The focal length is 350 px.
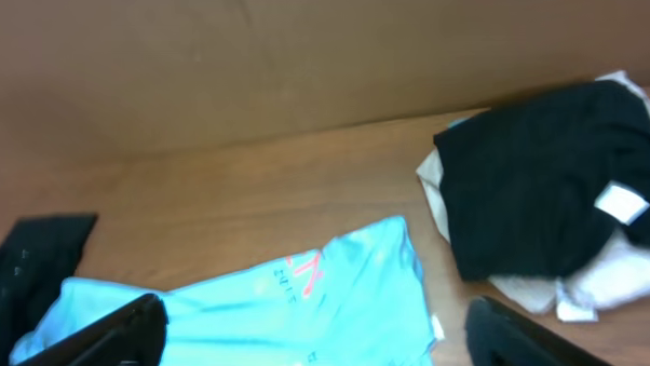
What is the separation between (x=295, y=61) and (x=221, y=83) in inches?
5.03

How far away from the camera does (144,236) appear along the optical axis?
0.638 metres

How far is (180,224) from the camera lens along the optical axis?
63.3 centimetres

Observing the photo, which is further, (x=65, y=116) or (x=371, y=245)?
(x=65, y=116)

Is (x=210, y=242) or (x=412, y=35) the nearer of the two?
(x=412, y=35)

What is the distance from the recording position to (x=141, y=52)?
19.43 inches

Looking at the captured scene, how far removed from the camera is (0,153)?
738 mm

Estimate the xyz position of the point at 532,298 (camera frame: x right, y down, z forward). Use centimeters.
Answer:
(24.4, 13.6, 41.5)

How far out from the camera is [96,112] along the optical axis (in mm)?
612

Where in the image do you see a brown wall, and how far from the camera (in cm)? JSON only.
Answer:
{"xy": [243, 57], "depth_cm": 50.3}

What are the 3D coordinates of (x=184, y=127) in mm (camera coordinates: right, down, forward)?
(-267, -104, 655)

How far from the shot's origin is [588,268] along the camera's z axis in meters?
0.376

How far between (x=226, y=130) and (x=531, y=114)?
0.495 m

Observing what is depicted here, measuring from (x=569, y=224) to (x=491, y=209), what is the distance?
71 millimetres

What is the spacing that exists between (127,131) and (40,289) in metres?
0.326

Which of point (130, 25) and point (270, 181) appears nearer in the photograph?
point (130, 25)

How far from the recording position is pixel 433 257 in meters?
0.501

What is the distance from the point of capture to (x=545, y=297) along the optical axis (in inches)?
16.26
